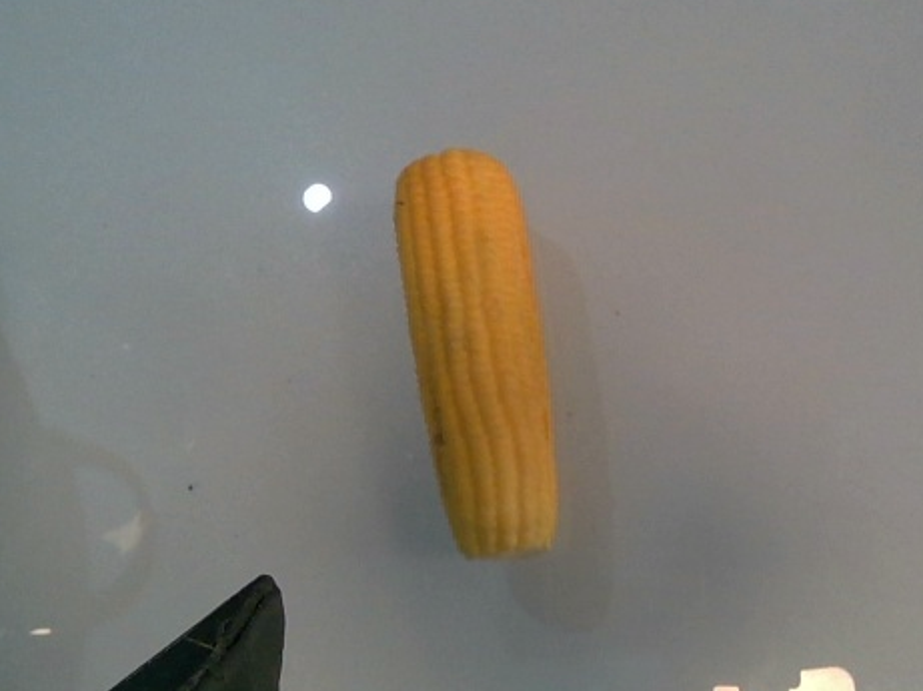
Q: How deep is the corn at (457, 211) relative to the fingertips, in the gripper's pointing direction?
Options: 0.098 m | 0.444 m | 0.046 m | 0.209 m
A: 0.209 m
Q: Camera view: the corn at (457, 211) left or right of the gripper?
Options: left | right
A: left
